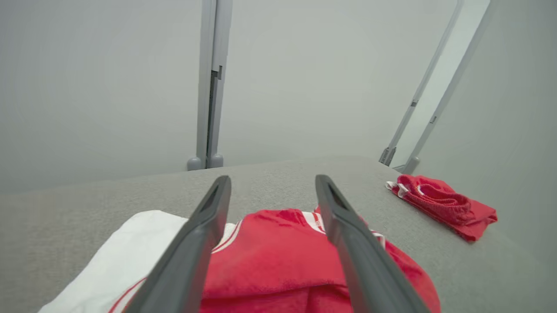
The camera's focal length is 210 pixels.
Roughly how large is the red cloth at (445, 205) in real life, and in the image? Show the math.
Physical span ≈ 17.5 cm
Edges: (397, 179), (486, 228)
Apparent span = √((486 - 397)² + (228 - 179)²) = 102 px
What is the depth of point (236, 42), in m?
0.544
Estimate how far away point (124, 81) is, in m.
0.457
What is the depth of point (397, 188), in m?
0.416
